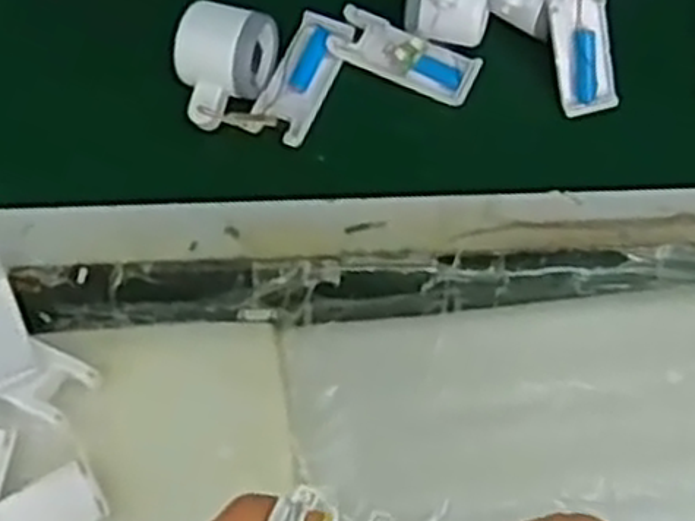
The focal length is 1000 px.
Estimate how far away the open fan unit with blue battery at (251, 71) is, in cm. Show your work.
Edges: (173, 43), (338, 71)
Real size ~ 11.4 cm
Size in pixels = sqrt((338 - 173)**2 + (71 - 43)**2) = 167 px
Distance = focal length * real size / size in pixels = 1000 * 11.4 / 167 = 68.3 cm
